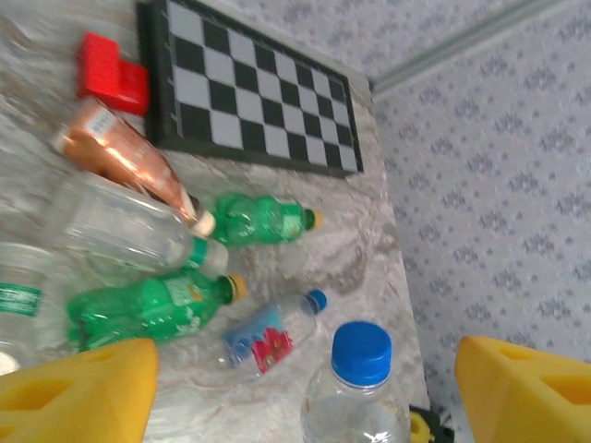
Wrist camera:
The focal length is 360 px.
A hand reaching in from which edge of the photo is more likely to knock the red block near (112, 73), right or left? Left
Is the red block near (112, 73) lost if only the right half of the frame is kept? Yes
